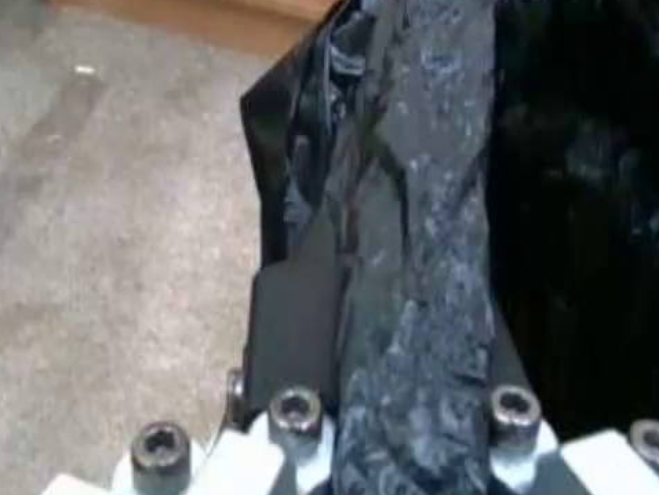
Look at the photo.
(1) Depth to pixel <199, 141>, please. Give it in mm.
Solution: Approx. 760 mm
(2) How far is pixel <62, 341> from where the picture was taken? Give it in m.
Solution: Approx. 0.539 m
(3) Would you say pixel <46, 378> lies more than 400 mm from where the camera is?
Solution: Yes
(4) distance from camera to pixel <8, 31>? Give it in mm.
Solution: Approx. 830 mm
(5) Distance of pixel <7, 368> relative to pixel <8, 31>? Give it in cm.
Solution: Approx. 45.0 cm
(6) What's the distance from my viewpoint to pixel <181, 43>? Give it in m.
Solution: Approx. 0.897 m
